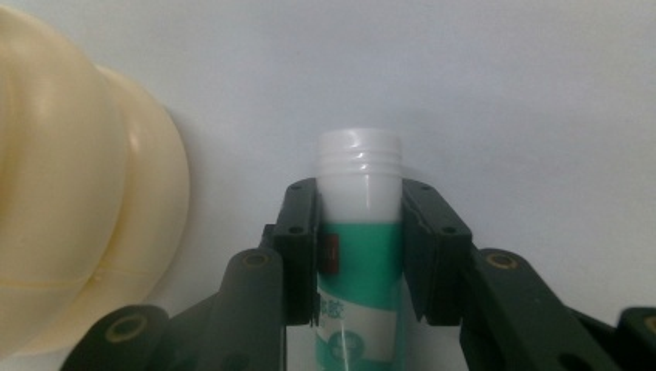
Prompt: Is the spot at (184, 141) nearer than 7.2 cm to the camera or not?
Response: No

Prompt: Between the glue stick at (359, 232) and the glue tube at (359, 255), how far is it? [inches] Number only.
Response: 0.2

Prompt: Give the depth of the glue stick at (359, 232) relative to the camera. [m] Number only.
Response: 0.075

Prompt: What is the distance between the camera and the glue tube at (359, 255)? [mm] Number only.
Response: 75

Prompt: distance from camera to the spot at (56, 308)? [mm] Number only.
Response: 83

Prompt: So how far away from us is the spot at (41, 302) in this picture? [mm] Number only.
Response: 78

